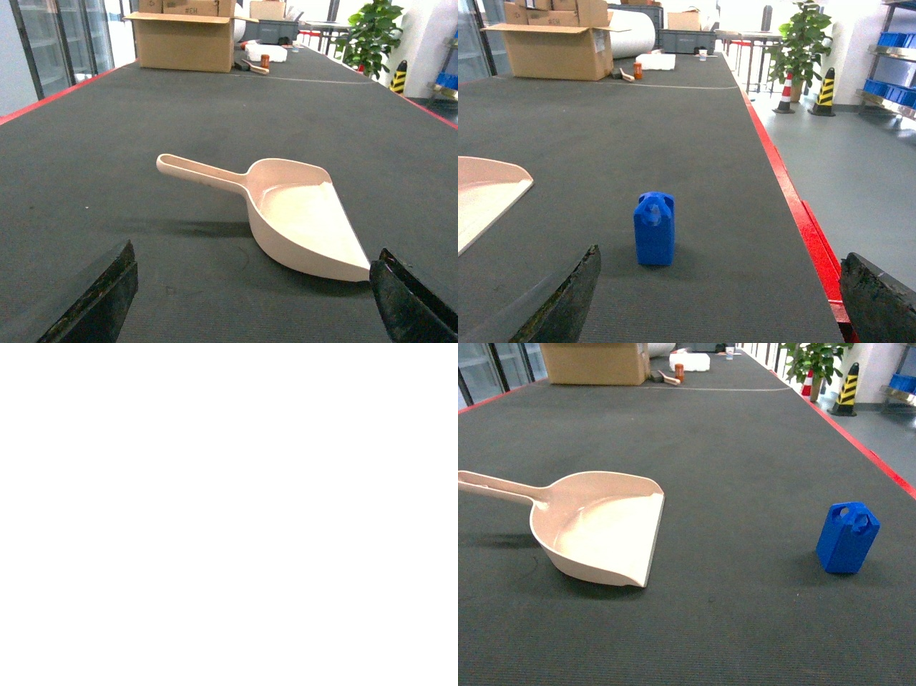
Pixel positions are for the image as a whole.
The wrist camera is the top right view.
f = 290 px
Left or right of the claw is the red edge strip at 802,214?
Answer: Should be right.
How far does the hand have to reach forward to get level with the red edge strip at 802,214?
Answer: 31.1 centimetres forward.
